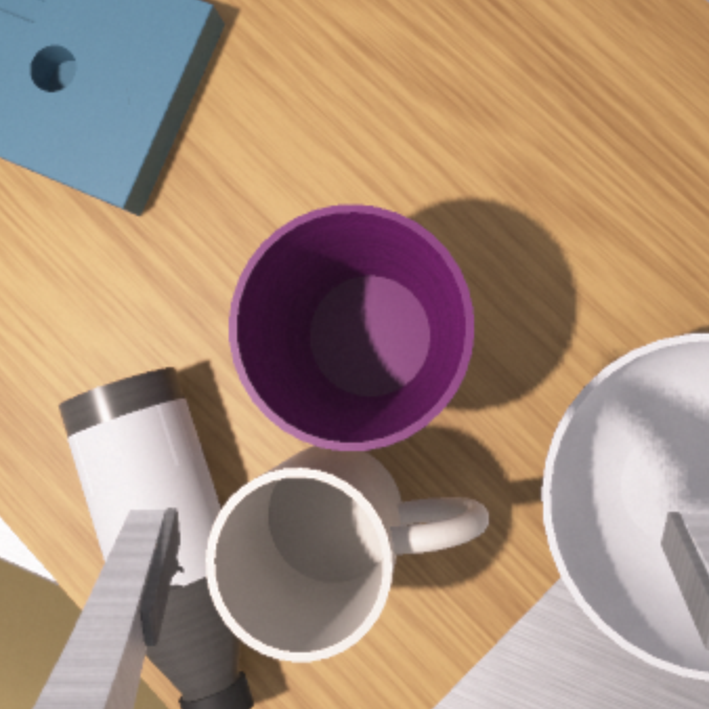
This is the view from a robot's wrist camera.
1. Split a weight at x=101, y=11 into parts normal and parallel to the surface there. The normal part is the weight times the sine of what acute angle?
90 deg
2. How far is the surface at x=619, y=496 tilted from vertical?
83 deg
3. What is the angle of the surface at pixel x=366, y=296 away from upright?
90 deg
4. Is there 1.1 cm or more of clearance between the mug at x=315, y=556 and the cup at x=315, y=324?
no
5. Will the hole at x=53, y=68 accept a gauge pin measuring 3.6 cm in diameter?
no
